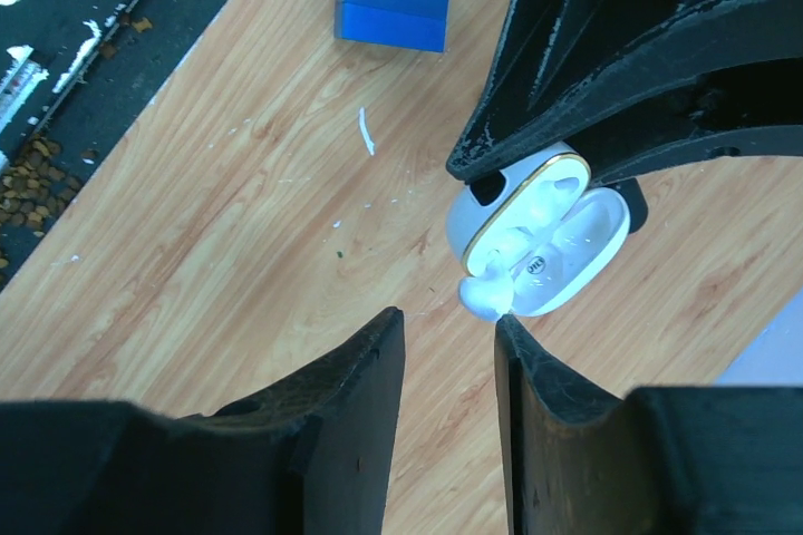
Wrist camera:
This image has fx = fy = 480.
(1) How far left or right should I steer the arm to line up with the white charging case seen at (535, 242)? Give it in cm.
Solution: right: 2.9
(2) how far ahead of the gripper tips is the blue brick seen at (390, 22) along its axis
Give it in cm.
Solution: 21.3
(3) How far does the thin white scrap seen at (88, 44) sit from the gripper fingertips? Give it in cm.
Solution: 27.0
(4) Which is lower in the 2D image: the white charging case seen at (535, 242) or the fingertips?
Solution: the fingertips
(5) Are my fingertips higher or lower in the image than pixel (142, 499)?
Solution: higher
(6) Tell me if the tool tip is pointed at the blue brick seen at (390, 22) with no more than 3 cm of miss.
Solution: no
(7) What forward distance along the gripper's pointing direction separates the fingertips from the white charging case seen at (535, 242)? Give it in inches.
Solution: 1.1
